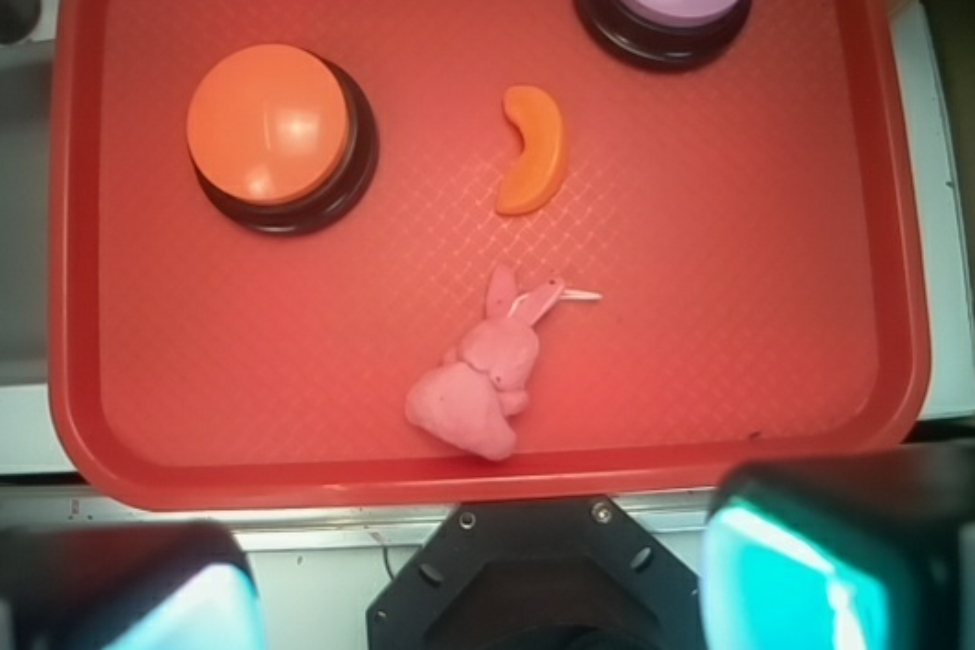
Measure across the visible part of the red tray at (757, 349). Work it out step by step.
True span ≈ 41.2 cm
Opposite edges: (52, 201), (913, 201)
Span in pixels = 913 − 52 = 861 px
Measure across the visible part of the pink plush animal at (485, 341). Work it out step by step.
True span ≈ 8.3 cm
Opposite edges: (453, 444), (509, 269)
Span in pixels = √((509 − 453)² + (444 − 269)²) = 184 px
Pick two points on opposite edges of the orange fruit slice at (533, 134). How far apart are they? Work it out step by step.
True span ≈ 5.6 cm
Opposite edges: (529, 211), (536, 88)
Span in pixels = √((536 − 529)² + (211 − 88)²) = 123 px
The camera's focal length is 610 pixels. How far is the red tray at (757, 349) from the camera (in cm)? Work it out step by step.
Distance = focal length × true span ÷ span in pixels = 610 × 41.2 ÷ 861 = 29.2 cm
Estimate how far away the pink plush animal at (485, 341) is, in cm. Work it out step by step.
Distance = focal length × true span ÷ span in pixels = 610 × 8.3 ÷ 184 = 27.5 cm
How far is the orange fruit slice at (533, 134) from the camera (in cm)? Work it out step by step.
Distance = focal length × true span ÷ span in pixels = 610 × 5.6 ÷ 123 = 27.8 cm
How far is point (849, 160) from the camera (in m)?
0.293
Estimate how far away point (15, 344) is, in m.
0.294
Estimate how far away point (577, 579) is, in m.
0.247
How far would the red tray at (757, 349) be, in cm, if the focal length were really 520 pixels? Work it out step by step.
Distance = focal length × true span ÷ span in pixels = 520 × 41.2 ÷ 861 = 24.9 cm
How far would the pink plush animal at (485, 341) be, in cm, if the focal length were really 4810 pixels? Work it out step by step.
Distance = focal length × true span ÷ span in pixels = 4810 × 8.3 ÷ 184 = 217.0 cm
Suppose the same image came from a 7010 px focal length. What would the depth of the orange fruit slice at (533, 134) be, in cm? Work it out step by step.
Distance = focal length × true span ÷ span in pixels = 7010 × 5.6 ÷ 123 = 319.2 cm
